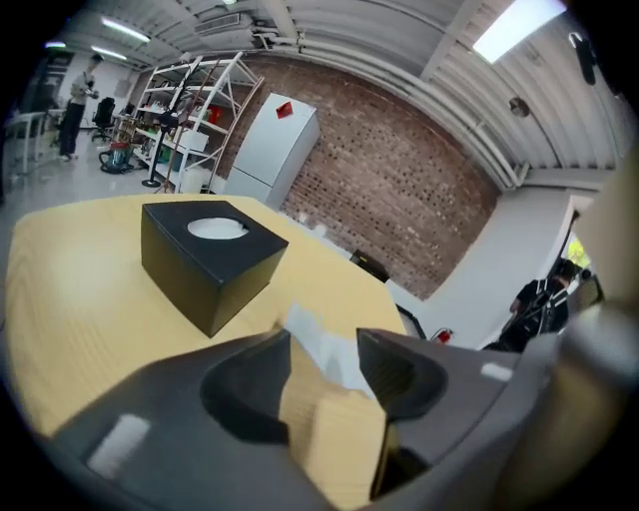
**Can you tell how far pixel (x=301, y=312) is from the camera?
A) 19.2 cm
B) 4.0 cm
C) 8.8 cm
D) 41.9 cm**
A

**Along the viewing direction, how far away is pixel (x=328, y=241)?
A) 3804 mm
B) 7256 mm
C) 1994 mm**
C

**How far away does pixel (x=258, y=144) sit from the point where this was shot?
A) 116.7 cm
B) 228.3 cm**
A

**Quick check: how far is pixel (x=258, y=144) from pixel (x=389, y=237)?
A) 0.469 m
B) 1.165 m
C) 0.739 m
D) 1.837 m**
D

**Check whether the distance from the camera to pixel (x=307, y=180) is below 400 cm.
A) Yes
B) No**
A

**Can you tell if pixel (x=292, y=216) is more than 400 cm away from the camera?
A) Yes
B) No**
B

